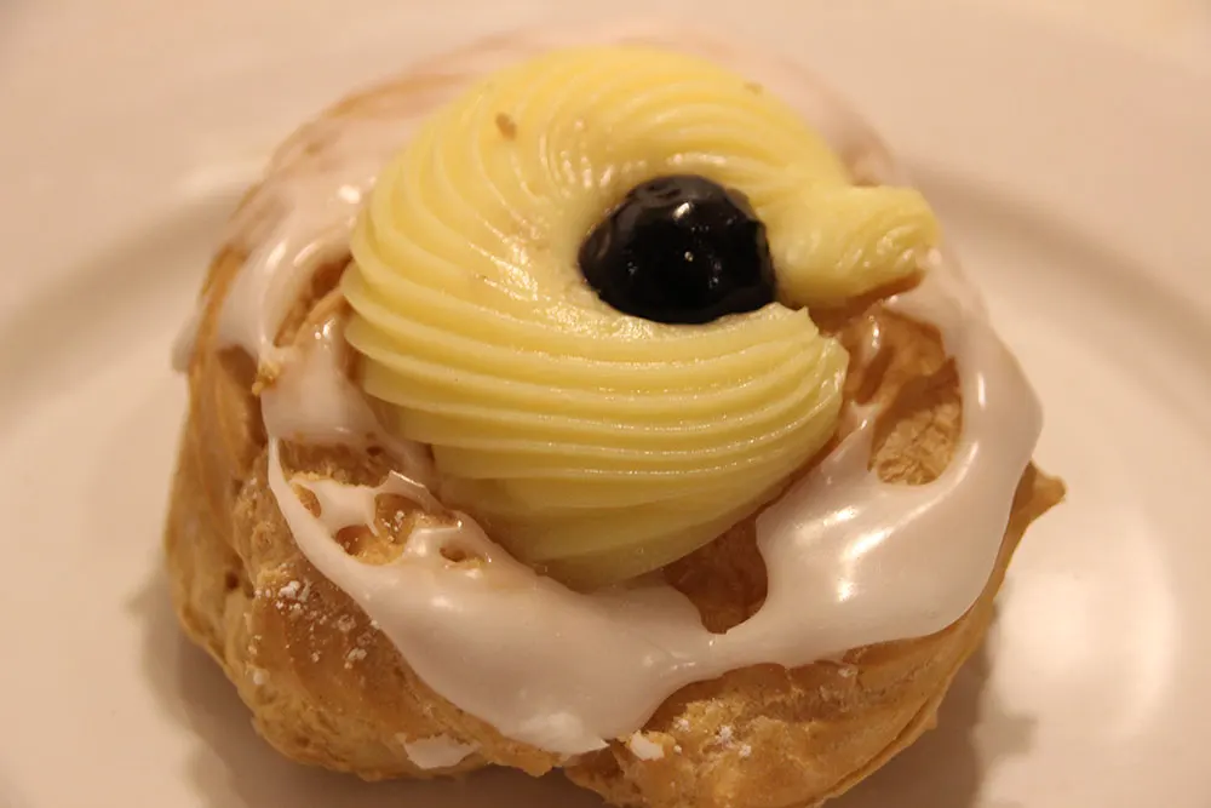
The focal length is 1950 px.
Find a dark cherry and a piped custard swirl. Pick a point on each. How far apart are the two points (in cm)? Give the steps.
Dark cherry: pixel (679, 252), depth ≈ 19.3 cm
Piped custard swirl: pixel (579, 366), depth ≈ 18.7 cm
Offset in the image plane ≈ 1.5 cm
Depth offset = 19.3 - 18.7 = 0.6 cm
Straight-line distance = √(offset in the image plane² + depth offset²) = √(1.5² + 0.6²) = 1.6 cm
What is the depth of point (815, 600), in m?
0.192
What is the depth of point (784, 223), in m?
0.203
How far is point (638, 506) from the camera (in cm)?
18.8
